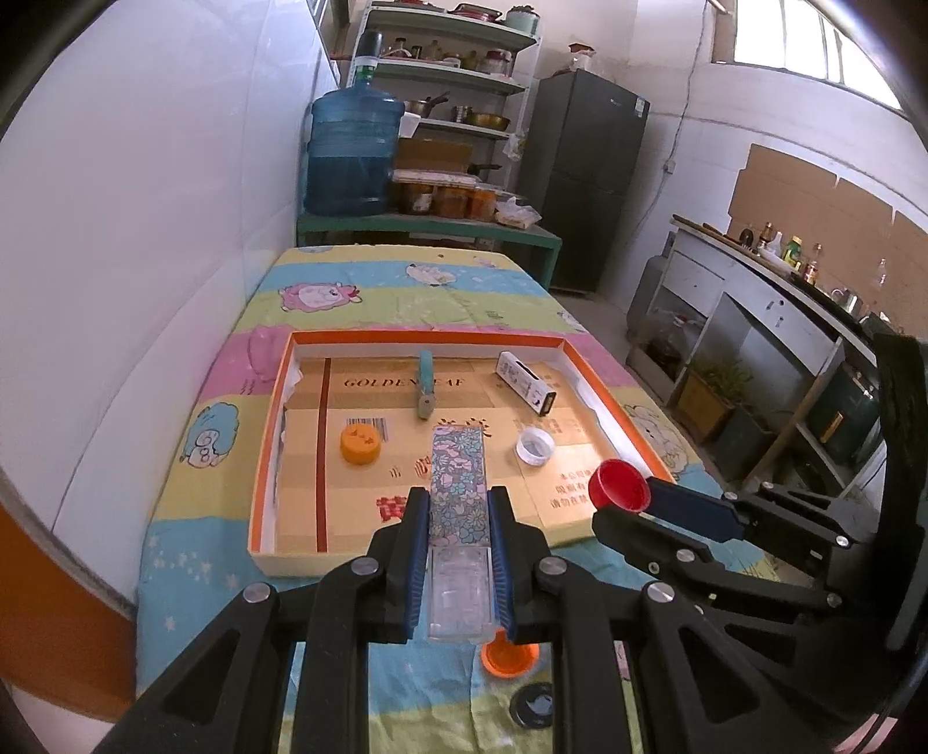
Using the black lid near (534, 705) as the anchor, say whether the orange cap near (360, 442) is right or left of it in the image.

left

Using the wrist camera's axes, express the position of the long flat floral-patterned case near (459, 482) relative to the orange-rimmed cardboard tray near (273, 406) as left/right, up/down and forward/back distances.

138 mm to the right; 25 mm down; 118 mm back

quick one: in the image, would the black lid near (534, 705) go down or up to get to the orange-rimmed cardboard tray near (273, 406)?

up

Going by the photo, to move the orange cap near (360, 442) to where the white cap near (535, 445) is, would you go right or left?

right

Does moving the long flat floral-patterned case near (459, 482) to where the orange cap near (360, 442) is mean moving it farther from the camera or closer to the camera?

farther

Is the cartoon-print cloth near (406, 296) sitting left or right of the dark fridge near (586, 186) in the photo?

left

Determine whether the orange cap near (360, 442) is down or up from the dark fridge near (586, 186) in the image.

down

